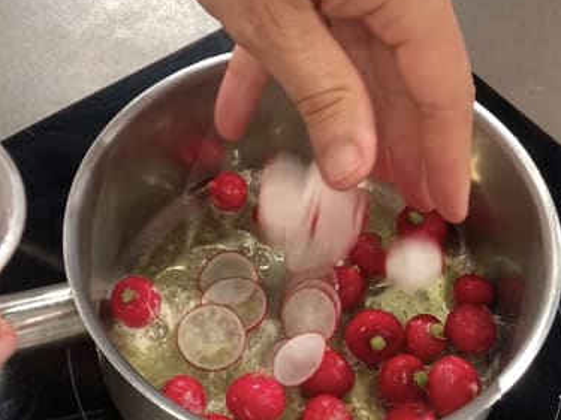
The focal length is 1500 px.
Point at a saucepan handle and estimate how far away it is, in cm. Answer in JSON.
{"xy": [41, 316], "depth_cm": 57.6}
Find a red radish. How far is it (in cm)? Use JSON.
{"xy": [211, 337], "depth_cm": 64.5}
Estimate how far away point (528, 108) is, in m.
0.722
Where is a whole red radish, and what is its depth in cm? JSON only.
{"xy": [452, 384], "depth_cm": 60.9}
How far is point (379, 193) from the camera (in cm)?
72.3
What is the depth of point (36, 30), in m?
0.753
